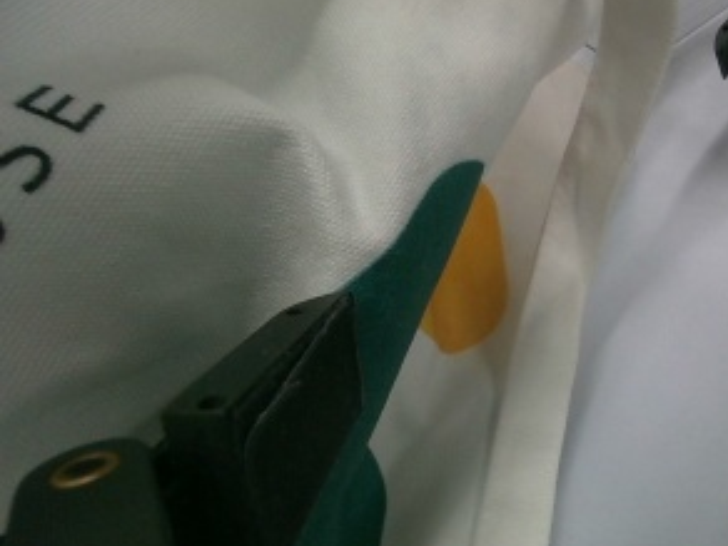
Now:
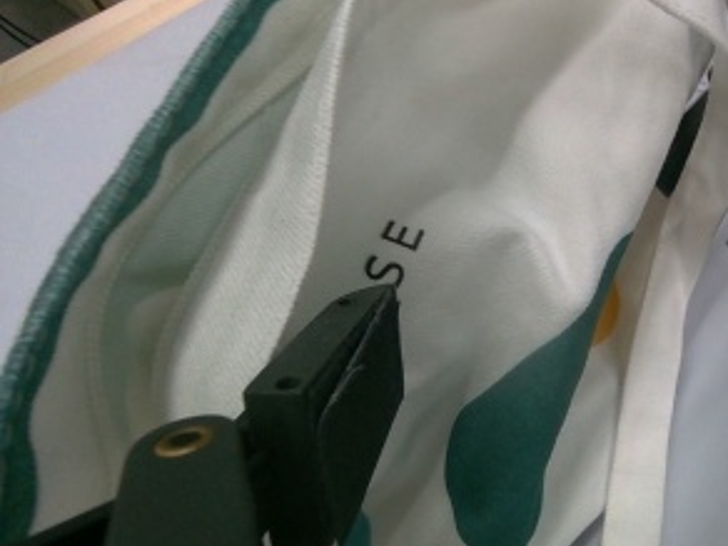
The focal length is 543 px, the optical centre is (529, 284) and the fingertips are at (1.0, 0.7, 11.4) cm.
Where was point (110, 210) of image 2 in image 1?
out of view
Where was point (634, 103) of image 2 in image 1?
out of view
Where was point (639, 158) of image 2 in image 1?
[488, 61]
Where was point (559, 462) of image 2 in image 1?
[407, 500]
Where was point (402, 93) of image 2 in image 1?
out of view
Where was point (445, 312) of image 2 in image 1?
[147, 244]
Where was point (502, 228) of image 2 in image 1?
[253, 119]
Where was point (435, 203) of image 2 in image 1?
[128, 67]
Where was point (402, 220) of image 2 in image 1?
[65, 85]
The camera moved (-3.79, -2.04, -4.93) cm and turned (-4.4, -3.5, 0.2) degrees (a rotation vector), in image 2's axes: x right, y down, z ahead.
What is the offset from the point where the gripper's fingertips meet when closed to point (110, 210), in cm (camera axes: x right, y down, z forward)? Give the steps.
Match in image 1: out of view, so can't triangulate
Depth ~ 9.0 cm
Right of the camera = (x - centre x) * depth / focal length = (110 - 529) * 9.0 / 543 = -6.9 cm
Down from the camera = (y - centre y) * depth / focal length = (210 - 284) * 9.0 / 543 = -1.2 cm
From the fingertips = (right, down, depth) - fingertips = (-6.9, -1.2, 9.0) - (1.0, 0.7, 11.4) = (-7.9, -1.9, -2.4) cm
Between the fingers? no
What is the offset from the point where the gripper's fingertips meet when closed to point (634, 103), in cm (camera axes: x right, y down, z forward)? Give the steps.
Match in image 1: out of view, so can't triangulate
Depth ~ 16.6 cm
Right of the camera = (x - centre x) * depth / focal length = (634 - 529) * 16.6 / 543 = 3.2 cm
Down from the camera = (y - centre y) * depth / focal length = (103 - 284) * 16.6 / 543 = -5.5 cm
From the fingertips = (right, down, depth) - fingertips = (3.2, -5.5, 16.6) - (1.0, 0.7, 11.4) = (2.2, -6.2, 5.2) cm
Between the fingers? no
